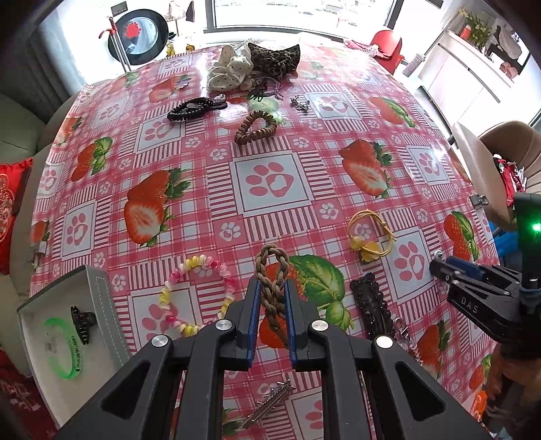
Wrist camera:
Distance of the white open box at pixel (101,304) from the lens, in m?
approximately 0.135 m
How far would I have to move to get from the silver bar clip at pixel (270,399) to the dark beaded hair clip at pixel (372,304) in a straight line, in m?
approximately 0.127 m
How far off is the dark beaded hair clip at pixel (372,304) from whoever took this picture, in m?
approximately 0.172 m
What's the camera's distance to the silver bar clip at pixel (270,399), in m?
approximately 0.140 m
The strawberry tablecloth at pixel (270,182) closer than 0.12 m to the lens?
no
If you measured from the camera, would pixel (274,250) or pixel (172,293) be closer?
pixel (274,250)
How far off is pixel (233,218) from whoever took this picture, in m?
approximately 0.198 m
